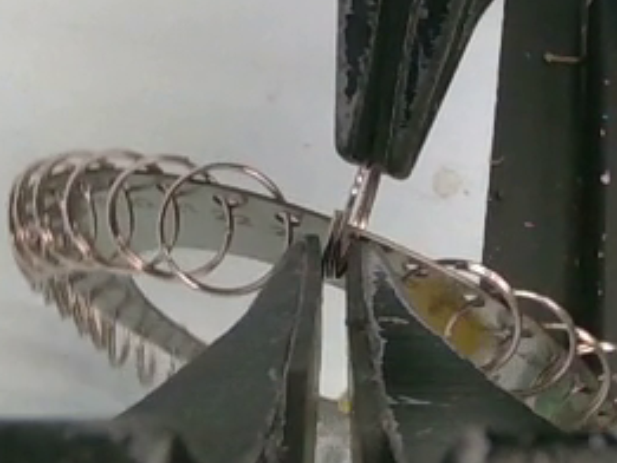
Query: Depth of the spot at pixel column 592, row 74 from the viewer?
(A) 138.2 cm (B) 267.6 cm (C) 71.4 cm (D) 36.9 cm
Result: (D)
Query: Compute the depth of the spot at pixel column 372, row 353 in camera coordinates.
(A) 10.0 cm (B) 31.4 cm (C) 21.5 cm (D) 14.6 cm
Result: (A)
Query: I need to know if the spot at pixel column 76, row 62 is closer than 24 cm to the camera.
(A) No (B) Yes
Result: (A)
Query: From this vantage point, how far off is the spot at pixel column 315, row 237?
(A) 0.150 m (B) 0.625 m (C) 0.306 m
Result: (A)
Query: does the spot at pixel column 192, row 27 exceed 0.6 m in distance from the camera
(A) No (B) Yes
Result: (A)
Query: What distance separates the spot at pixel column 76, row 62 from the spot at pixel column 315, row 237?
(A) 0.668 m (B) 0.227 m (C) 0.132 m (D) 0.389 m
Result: (B)
